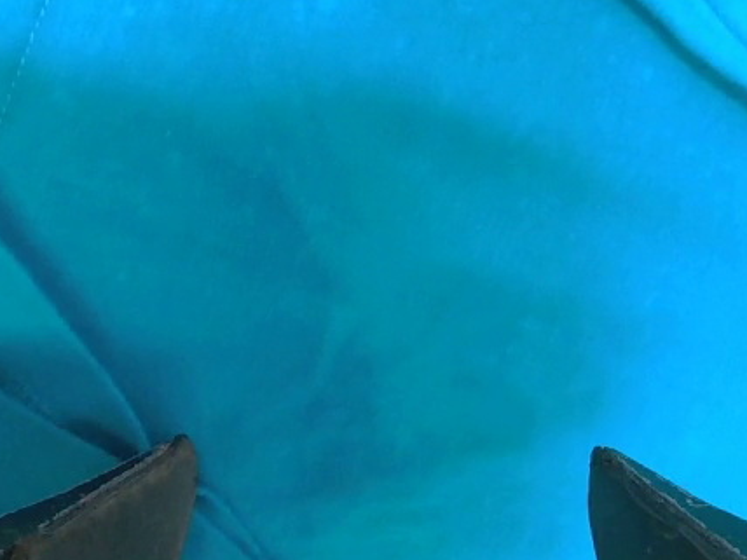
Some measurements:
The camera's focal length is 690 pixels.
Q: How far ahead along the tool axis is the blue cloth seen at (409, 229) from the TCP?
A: The axial distance from the jaws to the blue cloth is 4 centimetres.
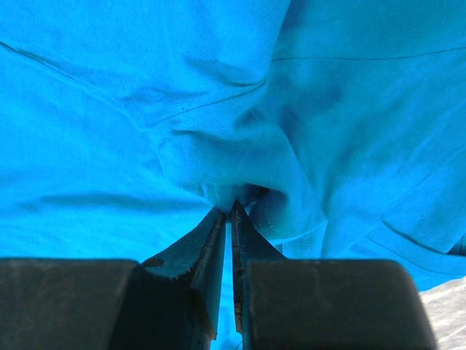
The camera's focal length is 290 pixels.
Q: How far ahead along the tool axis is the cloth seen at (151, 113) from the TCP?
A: The axial distance from the jaws to the cloth is 3 centimetres.
